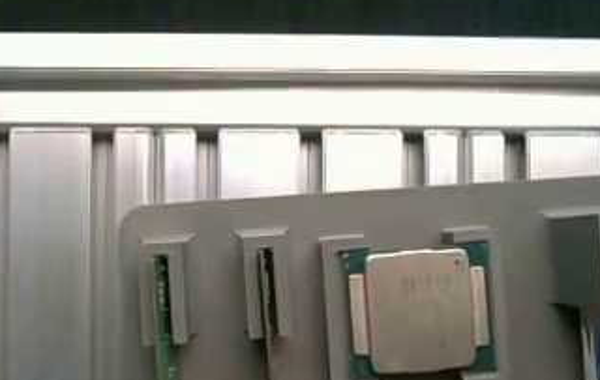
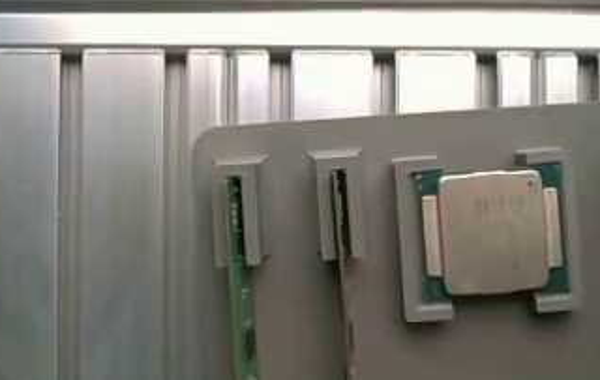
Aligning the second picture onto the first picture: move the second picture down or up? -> down
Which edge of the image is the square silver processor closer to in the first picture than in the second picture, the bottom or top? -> bottom
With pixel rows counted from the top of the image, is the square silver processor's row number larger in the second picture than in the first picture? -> no
